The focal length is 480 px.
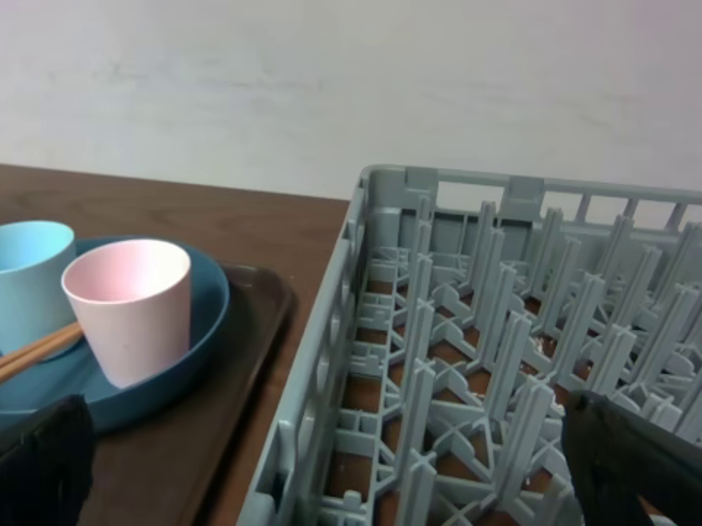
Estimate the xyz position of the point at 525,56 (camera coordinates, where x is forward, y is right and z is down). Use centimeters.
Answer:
(52.0, 18.7, -22.2)

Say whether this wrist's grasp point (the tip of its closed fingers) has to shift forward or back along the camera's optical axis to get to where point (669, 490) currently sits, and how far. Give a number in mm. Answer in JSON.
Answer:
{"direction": "back", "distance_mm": 24}

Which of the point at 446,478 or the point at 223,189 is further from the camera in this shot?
the point at 223,189

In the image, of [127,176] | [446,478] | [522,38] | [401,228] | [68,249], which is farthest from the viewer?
[127,176]

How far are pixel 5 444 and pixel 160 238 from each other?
47.3cm

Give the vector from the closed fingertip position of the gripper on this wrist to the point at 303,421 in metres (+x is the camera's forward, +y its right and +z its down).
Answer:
(0.114, -0.014, 0.035)

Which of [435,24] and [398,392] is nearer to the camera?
[398,392]

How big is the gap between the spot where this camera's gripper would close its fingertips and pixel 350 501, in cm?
17.6

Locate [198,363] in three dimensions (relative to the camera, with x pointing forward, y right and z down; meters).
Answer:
(0.305, -0.100, 0.066)

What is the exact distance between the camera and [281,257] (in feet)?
1.601

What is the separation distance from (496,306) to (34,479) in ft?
1.015

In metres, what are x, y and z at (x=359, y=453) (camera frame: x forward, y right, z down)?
(0.286, 0.004, 0.115)

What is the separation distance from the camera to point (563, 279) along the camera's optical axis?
1.290ft

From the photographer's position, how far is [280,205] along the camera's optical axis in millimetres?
603

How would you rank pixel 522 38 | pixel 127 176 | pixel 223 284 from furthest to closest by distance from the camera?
pixel 127 176 → pixel 522 38 → pixel 223 284

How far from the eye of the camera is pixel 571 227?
0.454 m

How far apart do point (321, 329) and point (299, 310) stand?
0.185 meters

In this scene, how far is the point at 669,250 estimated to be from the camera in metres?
0.448

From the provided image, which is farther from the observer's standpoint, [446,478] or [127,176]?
[127,176]

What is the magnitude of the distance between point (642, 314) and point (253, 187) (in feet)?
1.522

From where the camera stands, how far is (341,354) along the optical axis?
306 mm

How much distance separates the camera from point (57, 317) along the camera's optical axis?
0.994 ft

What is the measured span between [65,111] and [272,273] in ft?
1.433

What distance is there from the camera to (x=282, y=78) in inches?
22.34

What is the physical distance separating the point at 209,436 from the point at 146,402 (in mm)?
44

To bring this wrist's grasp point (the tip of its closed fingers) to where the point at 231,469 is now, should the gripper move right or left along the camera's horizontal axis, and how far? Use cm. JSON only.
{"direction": "left", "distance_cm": 6.4}

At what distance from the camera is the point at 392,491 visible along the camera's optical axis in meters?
0.265
